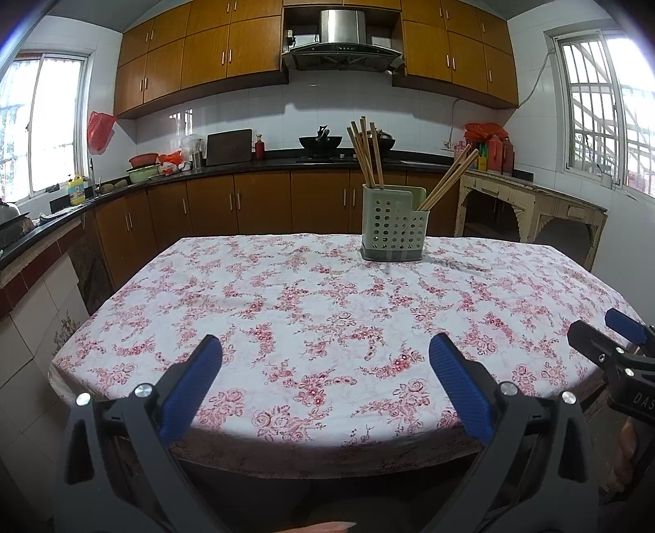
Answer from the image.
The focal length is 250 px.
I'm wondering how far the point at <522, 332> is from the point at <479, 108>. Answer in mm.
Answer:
About 2501mm.
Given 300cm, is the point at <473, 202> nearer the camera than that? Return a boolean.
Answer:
True
